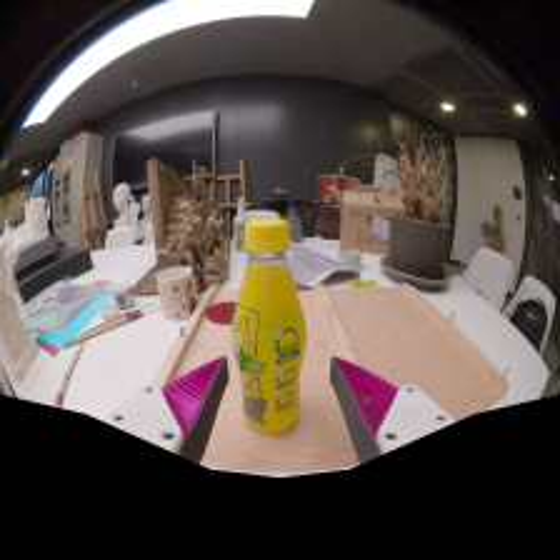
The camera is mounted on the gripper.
Planning a pinch grasp: is the yellow bottle at (268,336) narrower than the 0.028 m finger gap?
no

So how far away from us is the yellow bottle at (268,336) in this picture? Tell me briefly.
Its depth is about 0.153 m.

